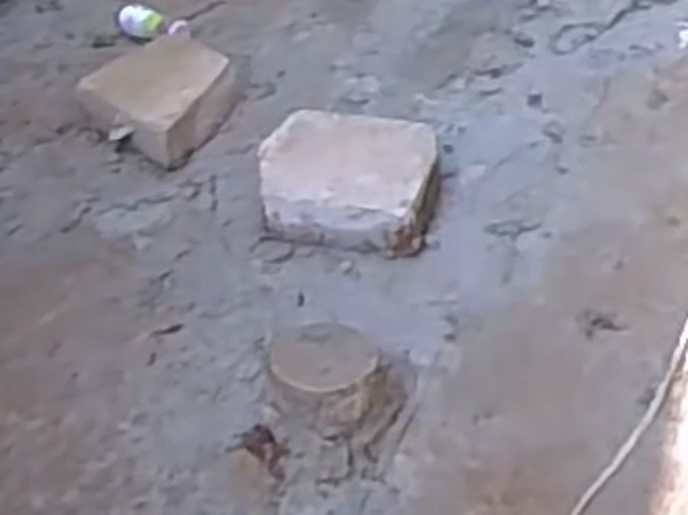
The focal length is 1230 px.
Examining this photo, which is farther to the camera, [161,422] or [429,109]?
[429,109]

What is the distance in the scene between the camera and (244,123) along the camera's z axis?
1755 mm

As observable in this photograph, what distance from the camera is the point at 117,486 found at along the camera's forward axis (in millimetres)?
1323

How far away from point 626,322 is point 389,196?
0.322 meters

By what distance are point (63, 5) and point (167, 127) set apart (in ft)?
1.674

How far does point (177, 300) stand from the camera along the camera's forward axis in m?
1.527

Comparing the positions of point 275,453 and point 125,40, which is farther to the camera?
point 125,40

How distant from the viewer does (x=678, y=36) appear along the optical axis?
1828 millimetres

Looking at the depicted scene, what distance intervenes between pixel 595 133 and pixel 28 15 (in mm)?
1001

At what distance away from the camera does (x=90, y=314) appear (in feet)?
5.065

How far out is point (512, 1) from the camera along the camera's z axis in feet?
6.455

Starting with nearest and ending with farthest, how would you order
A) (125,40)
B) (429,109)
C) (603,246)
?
(603,246) < (429,109) < (125,40)

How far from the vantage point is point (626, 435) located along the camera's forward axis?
1294 mm

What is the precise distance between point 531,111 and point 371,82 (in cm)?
25.0

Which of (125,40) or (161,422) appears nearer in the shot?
(161,422)

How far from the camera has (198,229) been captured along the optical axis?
161.4cm

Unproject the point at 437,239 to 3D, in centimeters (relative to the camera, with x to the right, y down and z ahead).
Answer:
(11.6, -2.5, 155.1)

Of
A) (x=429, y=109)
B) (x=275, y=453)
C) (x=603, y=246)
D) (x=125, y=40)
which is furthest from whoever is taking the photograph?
(x=125, y=40)

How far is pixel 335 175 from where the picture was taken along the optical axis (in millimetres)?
1567

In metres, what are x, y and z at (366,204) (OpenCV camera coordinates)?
(0.028, -0.068, 1.532)

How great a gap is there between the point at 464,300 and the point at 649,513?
0.362m

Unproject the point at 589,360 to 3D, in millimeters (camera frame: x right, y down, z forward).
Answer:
(268, 109, 1380)

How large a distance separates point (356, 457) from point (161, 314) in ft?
1.177
